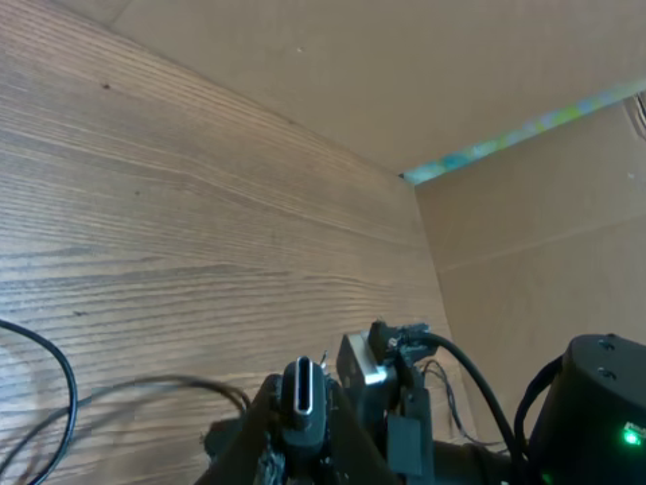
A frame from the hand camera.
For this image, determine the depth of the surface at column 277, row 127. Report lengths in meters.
0.666 meters
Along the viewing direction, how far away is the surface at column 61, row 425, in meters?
0.314 meters
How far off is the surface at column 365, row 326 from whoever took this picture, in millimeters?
684 millimeters
